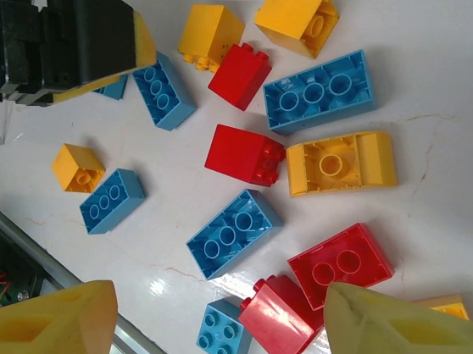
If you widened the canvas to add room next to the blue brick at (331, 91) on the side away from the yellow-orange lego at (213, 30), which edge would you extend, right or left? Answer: right
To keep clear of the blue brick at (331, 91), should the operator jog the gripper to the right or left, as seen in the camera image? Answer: left
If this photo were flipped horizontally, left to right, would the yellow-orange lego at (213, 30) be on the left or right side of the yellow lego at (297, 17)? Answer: right
